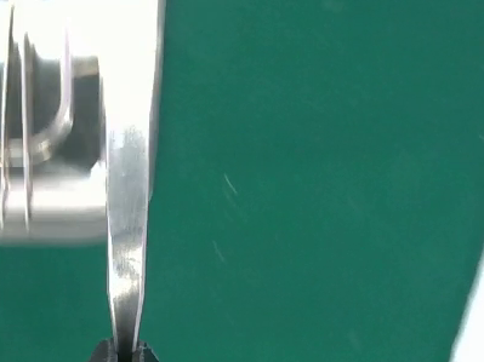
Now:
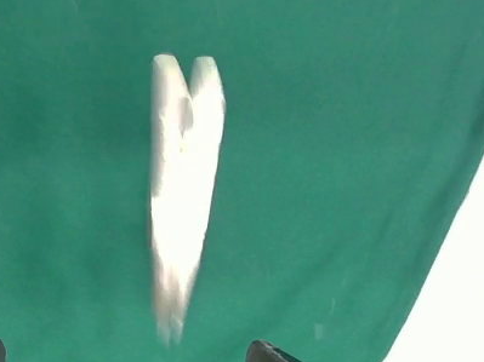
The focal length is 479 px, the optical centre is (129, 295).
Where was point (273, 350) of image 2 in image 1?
on the gripper
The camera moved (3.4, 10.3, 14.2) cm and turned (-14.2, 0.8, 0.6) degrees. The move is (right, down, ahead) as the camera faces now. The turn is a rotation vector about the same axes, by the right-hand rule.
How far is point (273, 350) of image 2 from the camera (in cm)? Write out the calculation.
Same point in image 1: it moves with the camera, so can't triangulate
Estimated depth ≈ 13.1 cm
